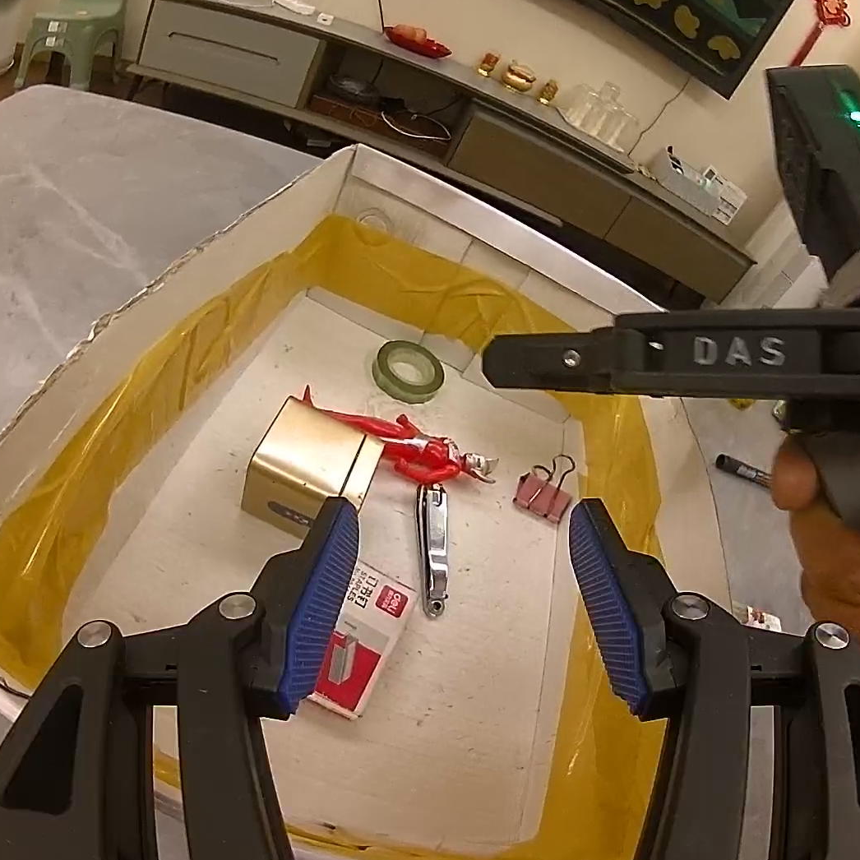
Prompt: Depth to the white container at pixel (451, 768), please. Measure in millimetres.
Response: Roughly 179 millimetres.

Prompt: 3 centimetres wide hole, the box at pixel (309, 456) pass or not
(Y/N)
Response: N

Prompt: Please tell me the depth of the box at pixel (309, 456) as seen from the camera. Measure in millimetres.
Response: It's roughly 211 millimetres from the lens.

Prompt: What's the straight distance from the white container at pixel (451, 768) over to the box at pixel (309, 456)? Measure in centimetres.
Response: About 16 centimetres apart.

